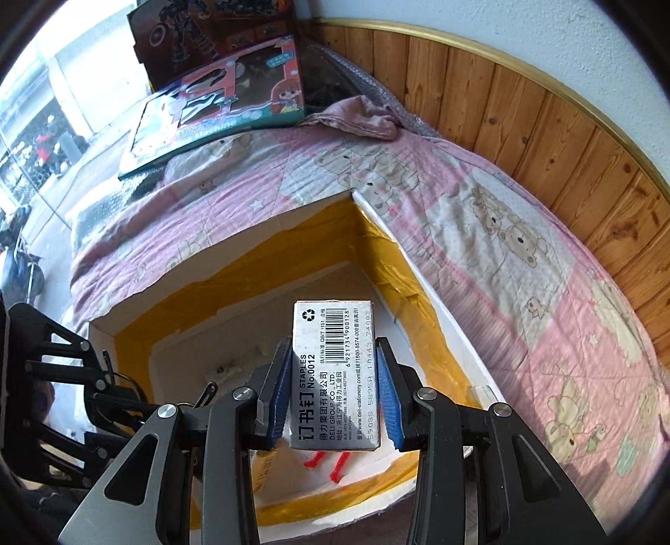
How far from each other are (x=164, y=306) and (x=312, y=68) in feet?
2.026

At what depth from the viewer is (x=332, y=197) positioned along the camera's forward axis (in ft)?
0.711

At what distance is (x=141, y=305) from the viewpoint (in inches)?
8.00

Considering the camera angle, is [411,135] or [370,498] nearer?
[370,498]

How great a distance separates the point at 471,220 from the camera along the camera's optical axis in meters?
0.342

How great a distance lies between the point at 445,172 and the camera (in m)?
0.394

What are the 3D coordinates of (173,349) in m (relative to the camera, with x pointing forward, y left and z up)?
(0.279, 0.204, -0.093)

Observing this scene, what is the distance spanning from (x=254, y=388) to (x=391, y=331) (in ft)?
0.704

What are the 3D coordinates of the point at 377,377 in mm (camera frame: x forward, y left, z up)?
(103, -19, -42)

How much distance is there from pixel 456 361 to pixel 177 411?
0.595 feet

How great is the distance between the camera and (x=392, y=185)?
1.257 feet

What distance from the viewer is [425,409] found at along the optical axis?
0.234 feet

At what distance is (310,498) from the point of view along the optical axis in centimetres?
16.8

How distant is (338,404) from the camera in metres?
0.097

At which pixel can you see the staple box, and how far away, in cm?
(335, 373), 10.4 cm

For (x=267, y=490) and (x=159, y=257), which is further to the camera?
(x=159, y=257)

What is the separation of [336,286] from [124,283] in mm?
363

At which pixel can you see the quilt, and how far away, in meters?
(482, 218), 0.343 meters

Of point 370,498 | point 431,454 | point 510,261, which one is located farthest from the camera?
point 510,261
